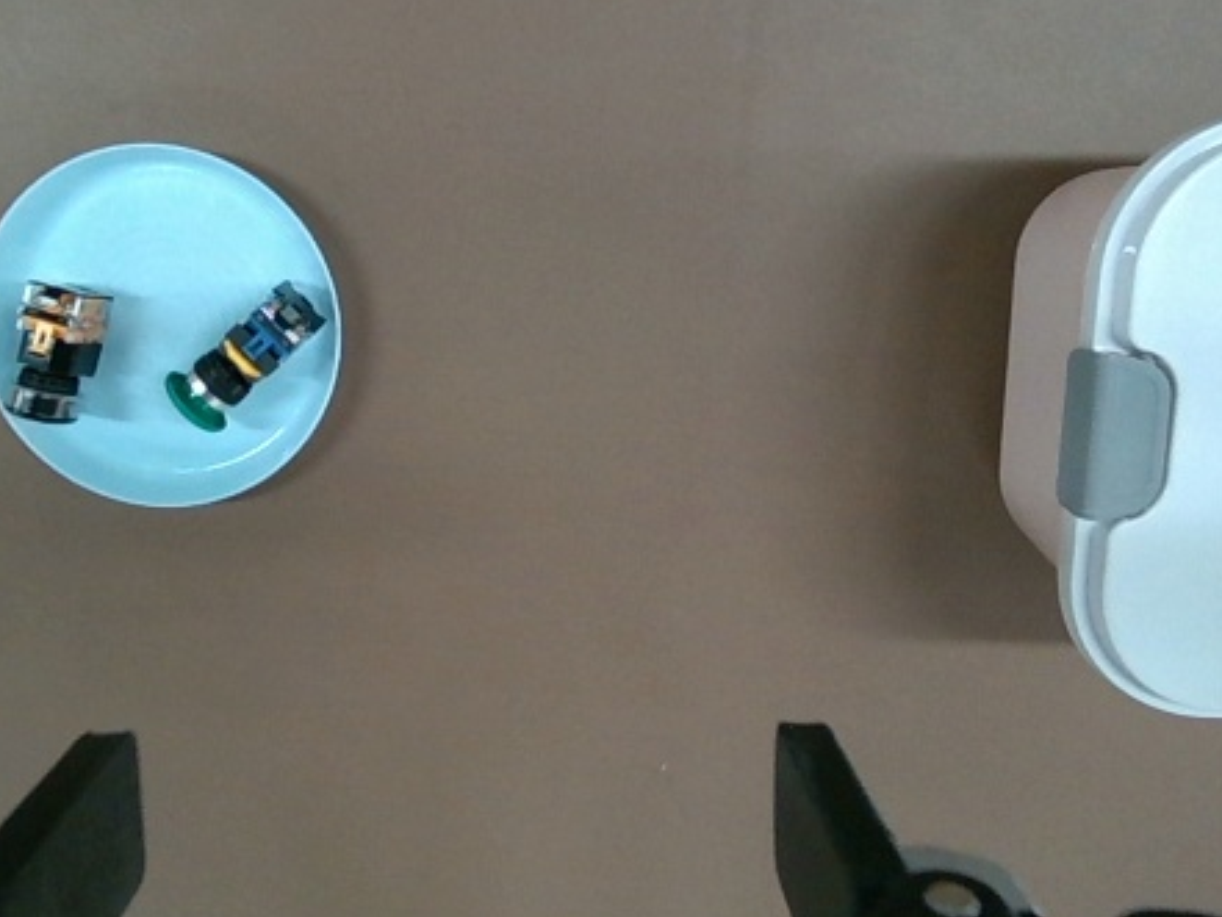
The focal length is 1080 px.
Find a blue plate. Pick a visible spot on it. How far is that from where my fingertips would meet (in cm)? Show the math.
Where the fingertips would meet: pixel (466, 748), depth ≈ 16.4 cm
Blue plate: pixel (170, 231), depth ≈ 54.3 cm
Ahead = object depth - fingertip depth = 54.3 - 16.4 = 37.9 cm
Right of the fingertips ≈ -17.4 cm
Down from the fingertips ≈ -11.8 cm
Total distance = sqrt(ahead^2 + right^2 + down^2) = sqrt(37.9^2 + (-17.4)^2 + (-11.8)^2) = 43.3 cm
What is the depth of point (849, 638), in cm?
57.7
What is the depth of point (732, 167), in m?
0.536
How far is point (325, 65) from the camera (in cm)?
53.0
